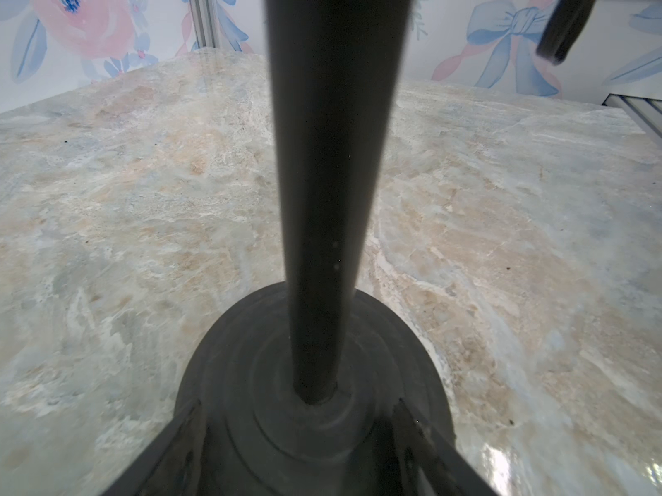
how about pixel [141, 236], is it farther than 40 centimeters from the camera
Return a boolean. false
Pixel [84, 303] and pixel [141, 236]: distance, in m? 0.054 meters
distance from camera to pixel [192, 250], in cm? 17.7 centimeters
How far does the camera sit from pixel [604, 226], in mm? 234 millimeters
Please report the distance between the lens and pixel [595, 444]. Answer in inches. 5.0 inches
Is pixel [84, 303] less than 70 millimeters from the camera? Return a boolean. false
